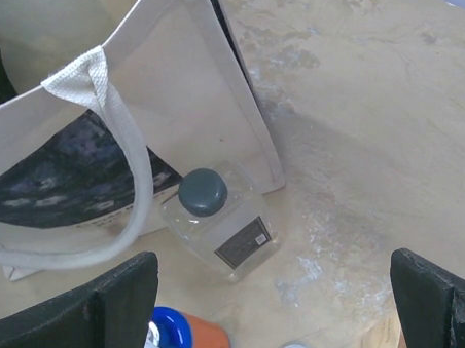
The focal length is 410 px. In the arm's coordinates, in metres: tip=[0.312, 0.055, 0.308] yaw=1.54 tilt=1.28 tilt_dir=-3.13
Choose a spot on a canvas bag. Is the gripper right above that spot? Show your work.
Canvas bag: at (37, 177)
Where the gripper would land: (316, 334)
Offset right in the image ≈ -0.191 m
Offset up in the image ≈ 0.096 m
Image right, in the arm's axes = (cos(yaw), sin(yaw)) = (cos(1.54), sin(1.54)) = (0.031, 1.000)
Image up, in the arm's axes = (-sin(yaw), cos(yaw)) = (-1.000, 0.031)
Move = offset right * image right + offset up * image up = -0.191 * (0.031, 1.000) + 0.096 * (-1.000, 0.031) = (-0.102, -0.188) m
New position = tip + move = (0.312, 0.055) + (-0.102, -0.188) = (0.210, -0.133) m
Distance to move = sqrt((-0.102)^2 + (-0.188)^2) = 0.214 m
Lined up (within 0.02 m)? 0.214 >= 0.02, so no
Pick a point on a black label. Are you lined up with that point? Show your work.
Black label: at (252, 236)
Where the gripper would land: (316, 334)
Offset right in the image ≈ -0.052 m
Offset up in the image ≈ 0.080 m
Image right, in the arm's axes = (cos(yaw), sin(yaw)) = (cos(1.54), sin(1.54)) = (0.031, 1.000)
Image up, in the arm's axes = (-sin(yaw), cos(yaw)) = (-1.000, 0.031)
Move = offset right * image right + offset up * image up = -0.052 * (0.031, 1.000) + 0.080 * (-1.000, 0.031) = (-0.082, -0.050) m
New position = tip + move = (0.312, 0.055) + (-0.082, -0.050) = (0.230, 0.005) m
Distance to move = sqrt((-0.082)^2 + (-0.050)^2) = 0.096 m
Lined up (within 0.02 m)? 0.096 >= 0.02, so no
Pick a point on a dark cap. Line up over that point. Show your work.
Dark cap: at (202, 192)
Where the gripper would land: (316, 334)
Offset right in the image ≈ -0.071 m
Offset up in the image ≈ 0.086 m
Image right, in the arm's axes = (cos(yaw), sin(yaw)) = (cos(1.54), sin(1.54)) = (0.031, 1.000)
Image up, in the arm's axes = (-sin(yaw), cos(yaw)) = (-1.000, 0.031)
Move = offset right * image right + offset up * image up = -0.071 * (0.031, 1.000) + 0.086 * (-1.000, 0.031) = (-0.088, -0.068) m
New position = tip + move = (0.312, 0.055) + (-0.088, -0.068) = (0.224, -0.013) m
Distance to move = sqrt((-0.088)^2 + (-0.068)^2) = 0.111 m
Lined up already (within 0.02 m)? 0.111 >= 0.02, so no
